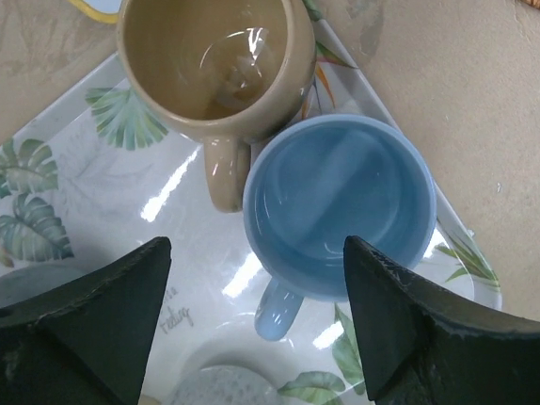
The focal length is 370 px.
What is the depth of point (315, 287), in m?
0.188
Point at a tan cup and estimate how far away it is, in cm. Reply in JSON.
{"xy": [184, 2], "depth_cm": 19.9}
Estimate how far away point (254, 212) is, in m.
0.192
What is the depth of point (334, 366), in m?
0.269
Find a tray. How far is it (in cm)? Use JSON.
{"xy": [88, 183], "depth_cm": 27.7}
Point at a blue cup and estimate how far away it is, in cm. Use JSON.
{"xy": [338, 176], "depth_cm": 24.4}
